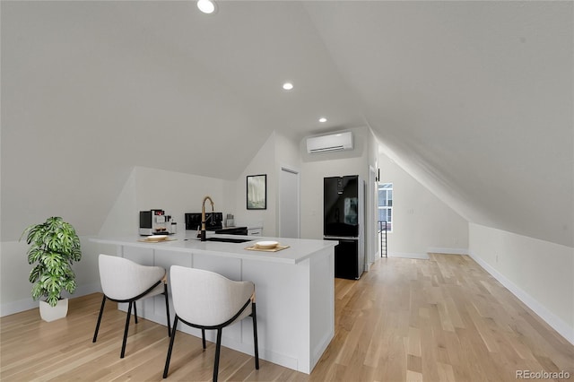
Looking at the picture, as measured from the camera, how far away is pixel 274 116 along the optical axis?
4.33 metres

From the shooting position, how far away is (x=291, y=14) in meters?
2.08

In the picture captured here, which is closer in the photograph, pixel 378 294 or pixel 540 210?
pixel 540 210

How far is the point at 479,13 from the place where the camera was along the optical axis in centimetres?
81

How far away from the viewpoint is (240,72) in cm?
292

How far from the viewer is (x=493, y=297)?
340 cm

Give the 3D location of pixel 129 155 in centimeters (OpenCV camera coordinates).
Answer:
(-214, -48, 339)

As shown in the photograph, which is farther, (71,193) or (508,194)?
(71,193)

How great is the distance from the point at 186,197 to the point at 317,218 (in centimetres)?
262

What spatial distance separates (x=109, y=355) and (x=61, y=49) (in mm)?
2592

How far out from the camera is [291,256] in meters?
1.70

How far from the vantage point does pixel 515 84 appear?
0.95 m

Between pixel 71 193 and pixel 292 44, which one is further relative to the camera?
pixel 71 193

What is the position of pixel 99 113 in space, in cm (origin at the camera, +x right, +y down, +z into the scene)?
(-202, -84, 268)

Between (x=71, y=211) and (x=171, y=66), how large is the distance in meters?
2.43

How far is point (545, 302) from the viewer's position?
268 cm

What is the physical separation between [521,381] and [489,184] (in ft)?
4.77

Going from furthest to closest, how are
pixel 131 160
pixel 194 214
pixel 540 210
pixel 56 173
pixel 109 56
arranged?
pixel 194 214 → pixel 131 160 → pixel 56 173 → pixel 109 56 → pixel 540 210

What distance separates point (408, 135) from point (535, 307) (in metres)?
2.46

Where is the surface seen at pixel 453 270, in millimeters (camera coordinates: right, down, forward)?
(3252, 1551, 4871)

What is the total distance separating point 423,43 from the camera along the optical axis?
1.18 metres

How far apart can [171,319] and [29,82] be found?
2.53 metres

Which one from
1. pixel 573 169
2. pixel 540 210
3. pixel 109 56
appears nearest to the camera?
pixel 573 169
